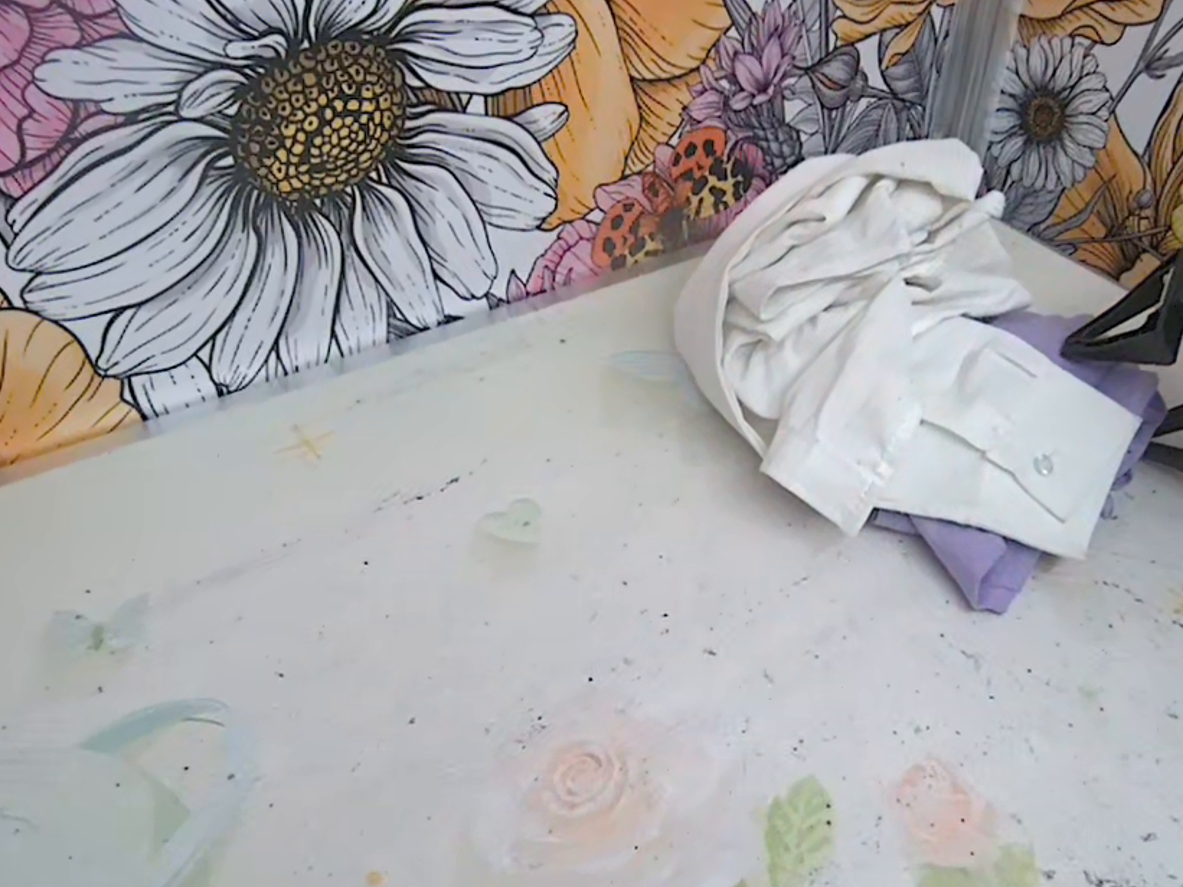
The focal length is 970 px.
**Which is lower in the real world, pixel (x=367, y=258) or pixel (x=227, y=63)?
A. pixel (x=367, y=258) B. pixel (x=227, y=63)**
A. pixel (x=367, y=258)

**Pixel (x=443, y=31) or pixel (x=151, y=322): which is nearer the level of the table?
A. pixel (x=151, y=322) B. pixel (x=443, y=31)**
A. pixel (x=151, y=322)

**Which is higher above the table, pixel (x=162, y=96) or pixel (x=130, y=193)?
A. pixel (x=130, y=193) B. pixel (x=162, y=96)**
B. pixel (x=162, y=96)

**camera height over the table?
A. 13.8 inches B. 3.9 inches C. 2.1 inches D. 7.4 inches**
A. 13.8 inches

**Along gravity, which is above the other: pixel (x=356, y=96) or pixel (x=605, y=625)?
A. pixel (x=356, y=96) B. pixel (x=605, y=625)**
A. pixel (x=356, y=96)

